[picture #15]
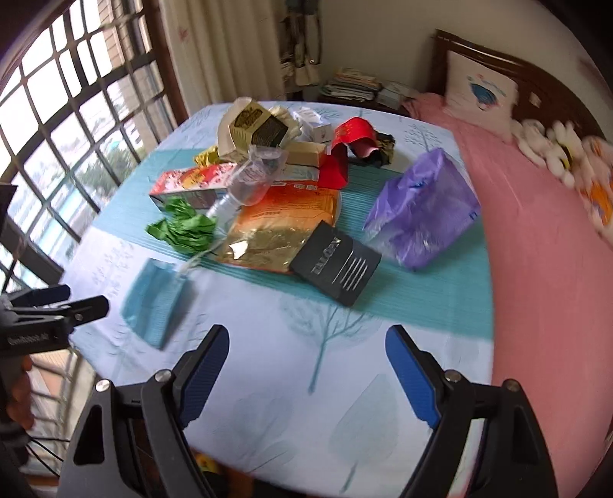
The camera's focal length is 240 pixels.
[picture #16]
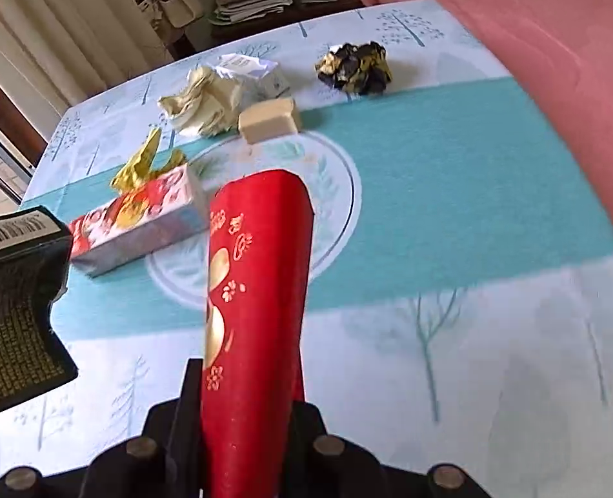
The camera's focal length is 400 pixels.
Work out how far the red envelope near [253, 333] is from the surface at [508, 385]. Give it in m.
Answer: approx. 0.20 m
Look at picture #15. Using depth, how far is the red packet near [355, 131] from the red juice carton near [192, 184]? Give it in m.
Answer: approx. 0.22 m
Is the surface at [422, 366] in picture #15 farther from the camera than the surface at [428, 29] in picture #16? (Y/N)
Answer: N
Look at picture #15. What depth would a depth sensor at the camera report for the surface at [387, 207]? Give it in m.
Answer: approx. 0.23 m
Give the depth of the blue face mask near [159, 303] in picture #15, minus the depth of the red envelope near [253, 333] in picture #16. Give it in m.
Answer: 0.13 m
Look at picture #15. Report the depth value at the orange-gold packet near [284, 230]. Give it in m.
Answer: approx. 0.24 m
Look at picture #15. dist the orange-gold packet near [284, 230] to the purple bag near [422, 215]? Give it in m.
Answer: approx. 0.15 m
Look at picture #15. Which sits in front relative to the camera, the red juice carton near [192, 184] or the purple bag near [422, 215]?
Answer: the purple bag
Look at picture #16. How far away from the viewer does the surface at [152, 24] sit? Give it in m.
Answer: approx. 0.91 m
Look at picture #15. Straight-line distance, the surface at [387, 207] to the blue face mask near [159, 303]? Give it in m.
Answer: approx. 0.26 m
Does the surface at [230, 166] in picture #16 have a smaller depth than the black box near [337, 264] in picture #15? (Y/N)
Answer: N
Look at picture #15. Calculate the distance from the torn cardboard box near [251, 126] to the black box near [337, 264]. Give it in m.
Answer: approx. 0.22 m
